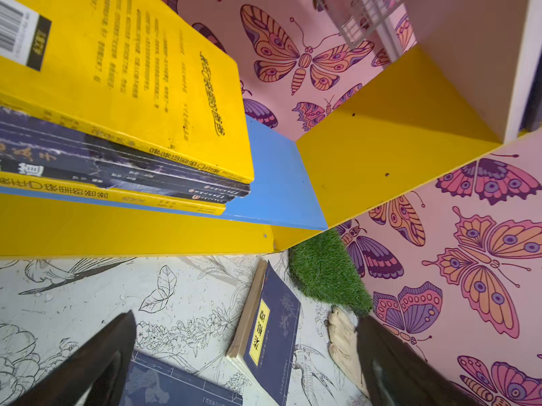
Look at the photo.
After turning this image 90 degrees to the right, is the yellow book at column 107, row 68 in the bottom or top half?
top
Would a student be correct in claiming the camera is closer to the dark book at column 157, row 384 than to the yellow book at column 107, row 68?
no
